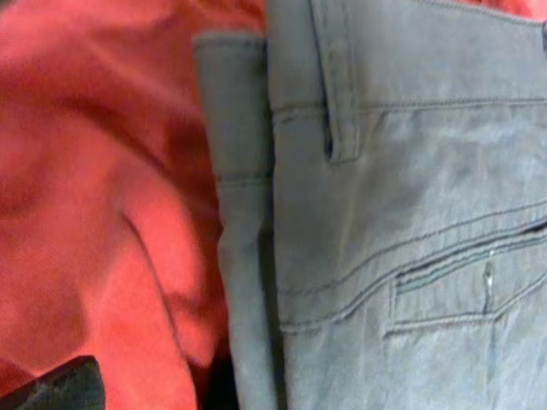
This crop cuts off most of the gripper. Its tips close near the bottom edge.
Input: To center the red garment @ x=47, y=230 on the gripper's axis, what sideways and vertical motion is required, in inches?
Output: Left by 2.6in, up by 0.9in.
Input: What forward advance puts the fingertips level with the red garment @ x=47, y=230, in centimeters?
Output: 2.7cm.
